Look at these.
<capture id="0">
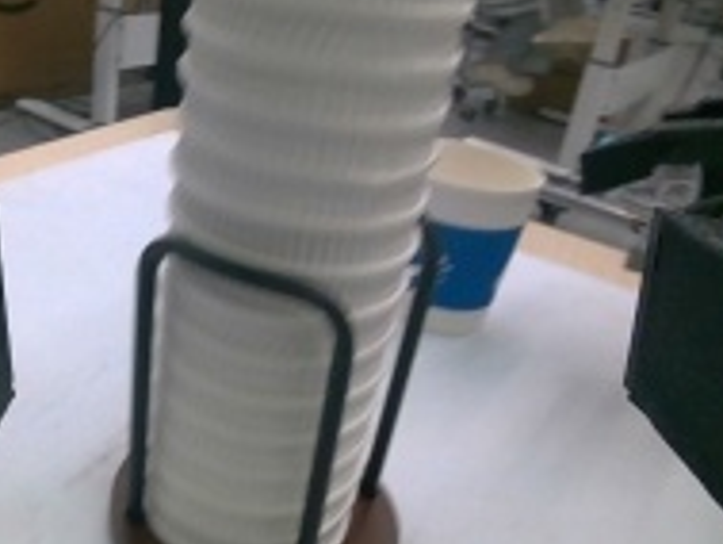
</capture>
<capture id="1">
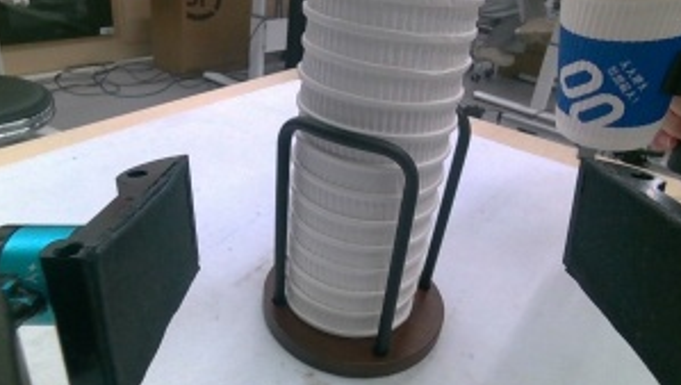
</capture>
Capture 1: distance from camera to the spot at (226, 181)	421 mm.
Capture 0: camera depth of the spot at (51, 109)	2492 mm.
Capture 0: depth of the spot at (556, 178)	2820 mm.
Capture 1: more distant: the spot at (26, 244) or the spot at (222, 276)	The spot at (222, 276).
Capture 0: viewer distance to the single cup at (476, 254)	450 mm.
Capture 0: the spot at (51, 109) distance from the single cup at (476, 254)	2342 mm.
